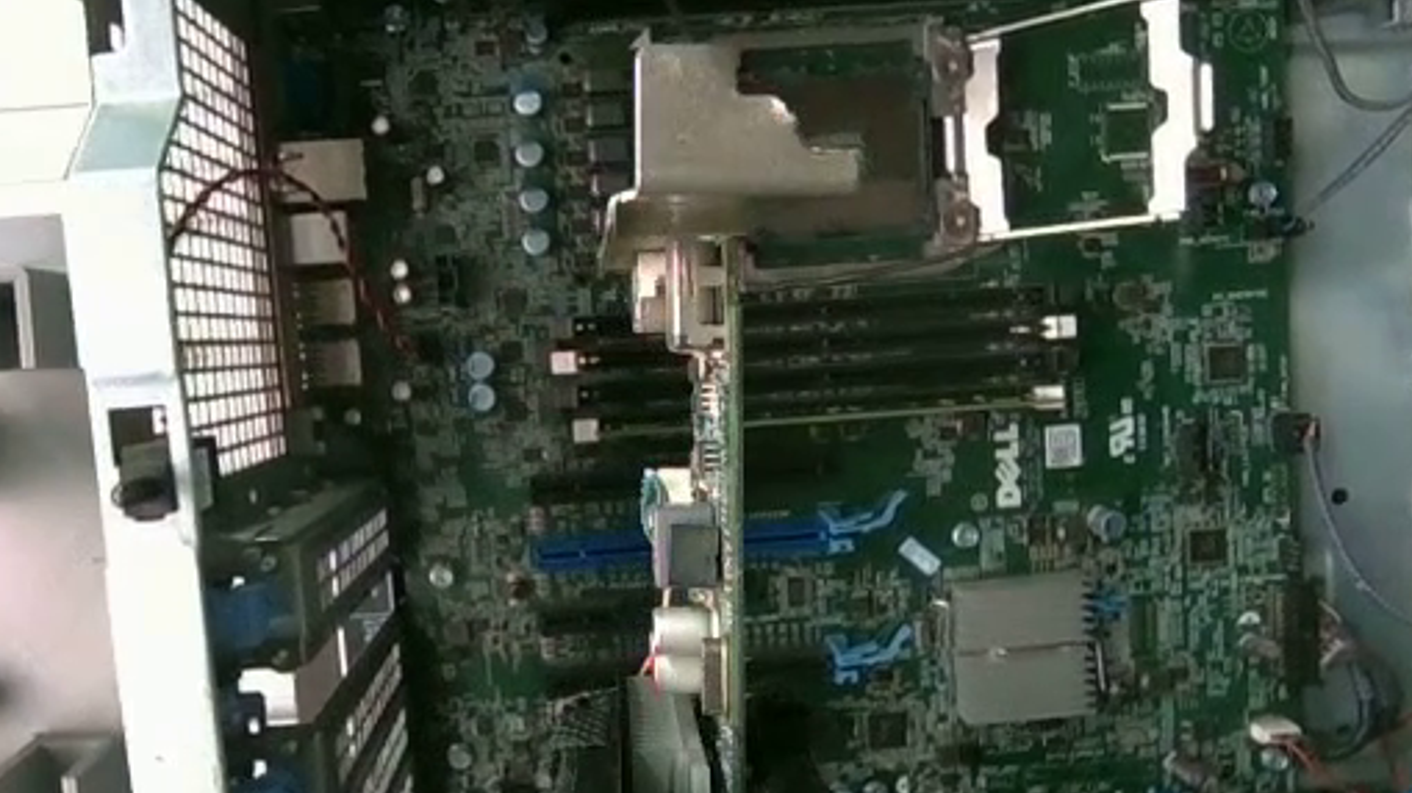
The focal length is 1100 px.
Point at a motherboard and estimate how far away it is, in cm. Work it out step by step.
Pixel: (1025, 591)
Edges: (306, 372), (1286, 319)
Span in pixels = √((1286 − 306)² + (372 − 319)²) = 981 px
Real span ≈ 30.3 cm
Depth = focal length × real span / span in pixels = 1100 × 30.3 / 981 = 34.0 cm
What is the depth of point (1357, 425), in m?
0.361
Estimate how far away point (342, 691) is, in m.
0.262
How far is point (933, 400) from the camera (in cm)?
33.5
